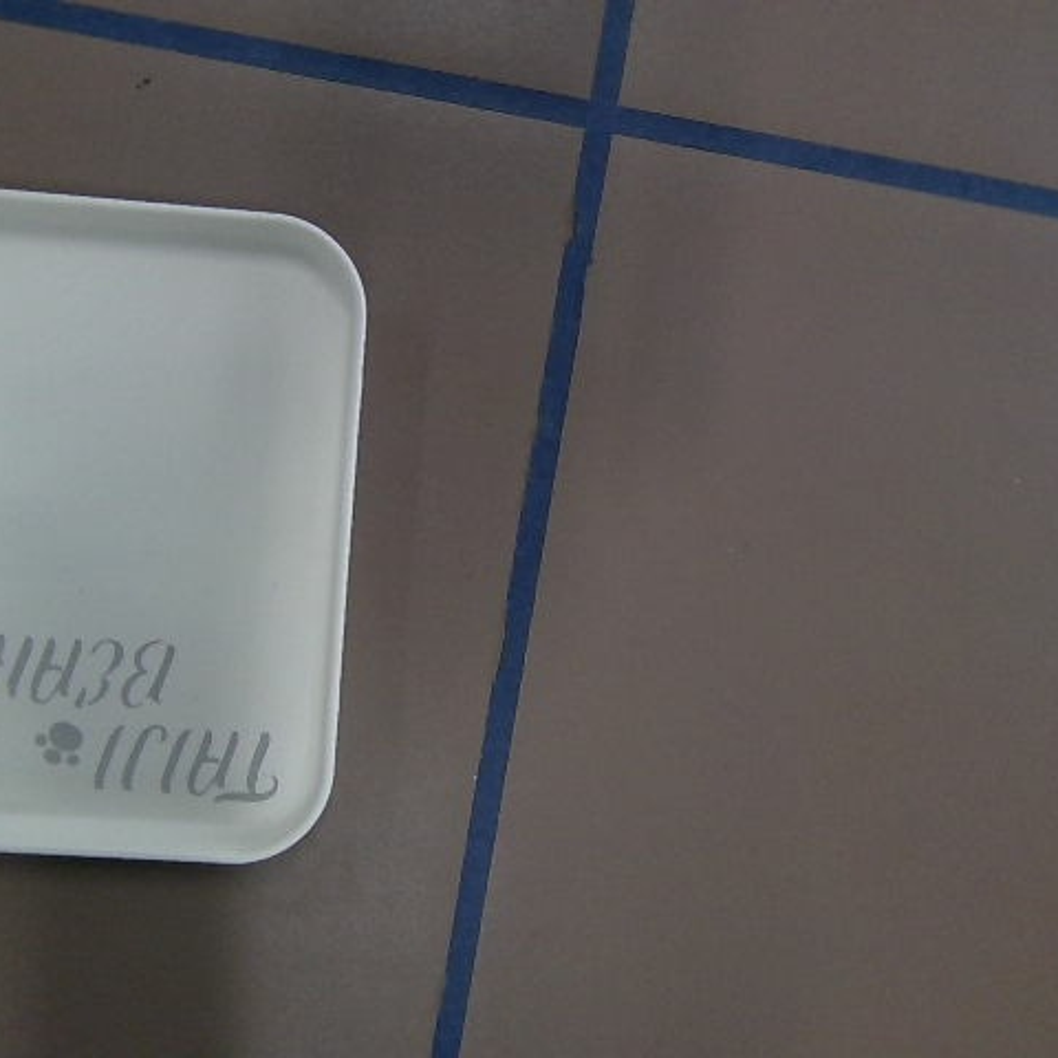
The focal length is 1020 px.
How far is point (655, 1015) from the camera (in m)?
0.37
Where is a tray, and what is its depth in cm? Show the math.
Location: (124, 380)
Edge pixels: (19, 852), (55, 196)
Apparent size = sqrt((55 - 19)**2 + (852 - 196)**2) = 657 px
Physical size ~ 22.5 cm
Depth = focal length * physical size / apparent size = 1020 * 22.5 / 657 = 34.9 cm
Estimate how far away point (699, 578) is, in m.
0.37
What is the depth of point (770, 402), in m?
0.37
